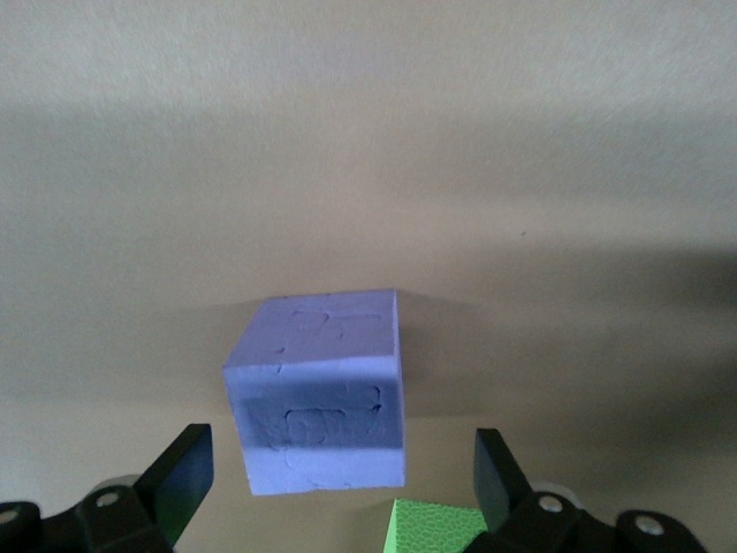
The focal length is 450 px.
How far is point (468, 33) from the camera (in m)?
0.165
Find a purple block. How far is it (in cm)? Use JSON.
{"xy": [313, 369], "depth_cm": 15.5}
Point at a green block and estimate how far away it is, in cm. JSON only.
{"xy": [420, 527], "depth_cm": 23.8}
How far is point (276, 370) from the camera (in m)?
0.156
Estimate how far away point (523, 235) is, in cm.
19.2
